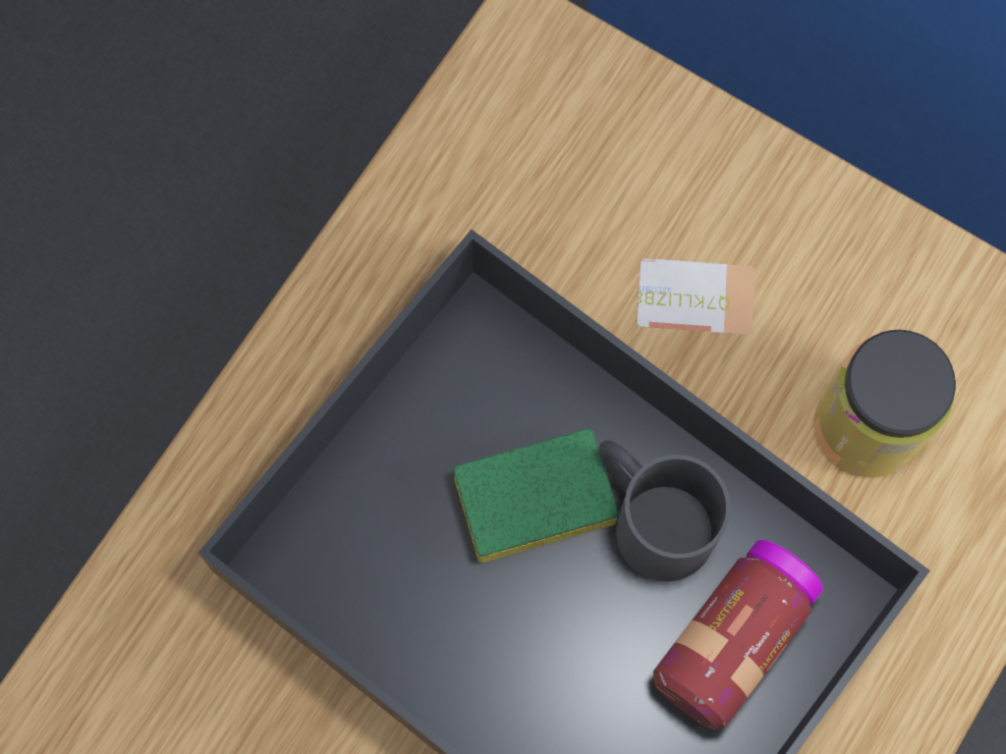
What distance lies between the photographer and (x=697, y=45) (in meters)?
1.828

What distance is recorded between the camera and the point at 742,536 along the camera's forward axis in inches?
54.08

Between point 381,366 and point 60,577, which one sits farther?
point 60,577

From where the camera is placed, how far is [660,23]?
1831 mm

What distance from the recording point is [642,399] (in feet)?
4.598

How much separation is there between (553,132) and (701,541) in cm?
33.8

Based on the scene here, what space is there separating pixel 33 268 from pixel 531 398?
0.927 m

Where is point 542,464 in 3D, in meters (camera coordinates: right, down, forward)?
(0.028, 0.063, 1.355)

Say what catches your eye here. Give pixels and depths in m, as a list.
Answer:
- card (696, 296): 1.426 m
- jar (738, 634): 1.292 m

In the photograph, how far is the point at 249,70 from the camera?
2.204 m

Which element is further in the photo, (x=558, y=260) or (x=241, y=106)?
(x=241, y=106)

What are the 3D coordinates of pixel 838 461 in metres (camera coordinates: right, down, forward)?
(0.243, 0.062, 1.376)

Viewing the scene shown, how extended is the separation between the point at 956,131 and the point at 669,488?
512 millimetres

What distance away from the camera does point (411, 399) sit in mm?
1400

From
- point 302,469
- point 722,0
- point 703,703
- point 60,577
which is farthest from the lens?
point 60,577

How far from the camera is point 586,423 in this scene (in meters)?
1.396

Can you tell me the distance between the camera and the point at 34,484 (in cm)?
206.7

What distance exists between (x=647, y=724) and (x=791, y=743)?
11.0cm
